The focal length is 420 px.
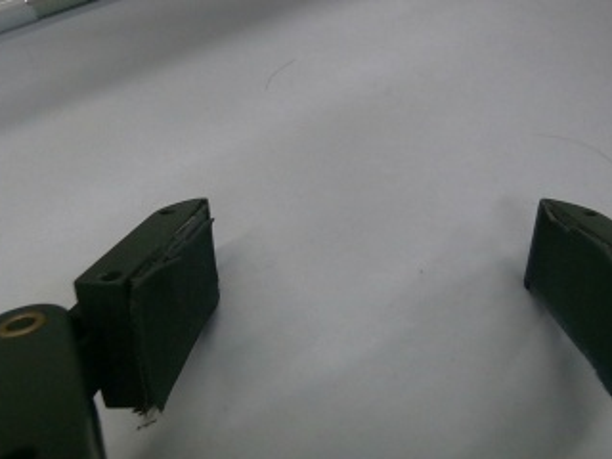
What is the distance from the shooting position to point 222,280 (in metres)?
0.10

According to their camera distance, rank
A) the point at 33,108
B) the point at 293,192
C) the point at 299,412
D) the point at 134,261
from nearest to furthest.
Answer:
the point at 134,261 → the point at 299,412 → the point at 293,192 → the point at 33,108

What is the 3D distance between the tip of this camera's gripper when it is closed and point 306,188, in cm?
2.7

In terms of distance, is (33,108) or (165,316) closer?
(165,316)

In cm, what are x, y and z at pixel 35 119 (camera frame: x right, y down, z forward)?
(-8.0, -3.3, 13.0)

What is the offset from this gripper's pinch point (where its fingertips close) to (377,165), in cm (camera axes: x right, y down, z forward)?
(-0.1, -2.4, 0.2)

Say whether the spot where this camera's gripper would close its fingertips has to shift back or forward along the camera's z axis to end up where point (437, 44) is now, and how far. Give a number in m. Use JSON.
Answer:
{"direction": "forward", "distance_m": 0.022}

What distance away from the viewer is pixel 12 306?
101mm

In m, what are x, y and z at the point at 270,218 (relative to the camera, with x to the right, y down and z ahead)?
(-0.009, -0.003, 0.108)

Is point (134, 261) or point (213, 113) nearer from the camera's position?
point (134, 261)

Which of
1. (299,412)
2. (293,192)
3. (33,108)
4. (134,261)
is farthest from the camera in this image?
(33,108)

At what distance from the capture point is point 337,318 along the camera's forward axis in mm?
95

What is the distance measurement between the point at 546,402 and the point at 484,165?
0.06m

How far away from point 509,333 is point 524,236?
2.6cm

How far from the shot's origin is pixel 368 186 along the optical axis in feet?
0.36

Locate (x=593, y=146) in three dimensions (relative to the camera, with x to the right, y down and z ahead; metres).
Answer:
(0.083, -0.024, 0.111)

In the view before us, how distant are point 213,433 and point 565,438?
7.2 centimetres

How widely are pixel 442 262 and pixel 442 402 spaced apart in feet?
0.10

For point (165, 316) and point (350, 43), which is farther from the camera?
point (350, 43)

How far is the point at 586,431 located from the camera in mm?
80

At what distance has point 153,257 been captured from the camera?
0.07m

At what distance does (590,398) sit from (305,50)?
124 mm

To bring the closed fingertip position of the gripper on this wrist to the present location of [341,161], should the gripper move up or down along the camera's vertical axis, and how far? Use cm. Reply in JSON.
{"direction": "up", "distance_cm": 2.5}

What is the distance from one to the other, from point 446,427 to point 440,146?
7.3cm

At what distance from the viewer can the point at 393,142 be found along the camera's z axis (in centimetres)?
11.6

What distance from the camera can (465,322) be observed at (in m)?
0.09

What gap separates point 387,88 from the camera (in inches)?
4.94
